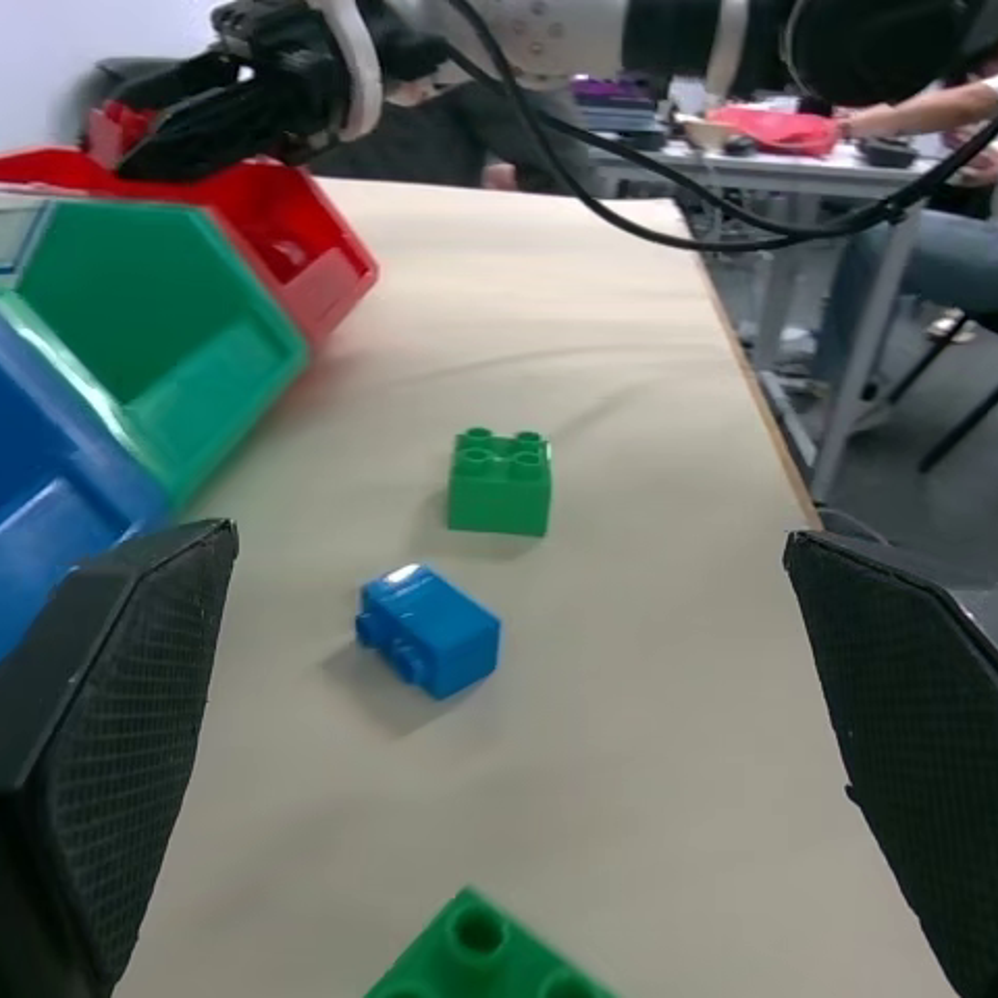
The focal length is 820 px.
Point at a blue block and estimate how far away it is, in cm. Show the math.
Pixel: (439, 639)
Edges: (363, 585), (486, 675)
Size in the image = √((486 − 363)² + (675 − 585)²) = 152 px
True size ≈ 3.8 cm
Depth = focal length × true size / size in the image = 820 × 3.8 / 152 = 20.5 cm
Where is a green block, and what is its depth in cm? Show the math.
Pixel: (500, 493)
Edges: (449, 477), (550, 486)
Size in the image = √((550 − 449)² + (486 − 477)²) = 101 px
True size ≈ 3.2 cm
Depth = focal length × true size / size in the image = 820 × 3.2 / 101 = 26.0 cm
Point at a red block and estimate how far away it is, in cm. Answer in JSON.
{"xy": [281, 223], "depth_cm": 39.2}
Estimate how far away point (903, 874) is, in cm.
7.6
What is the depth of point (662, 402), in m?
0.361
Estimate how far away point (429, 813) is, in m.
0.170
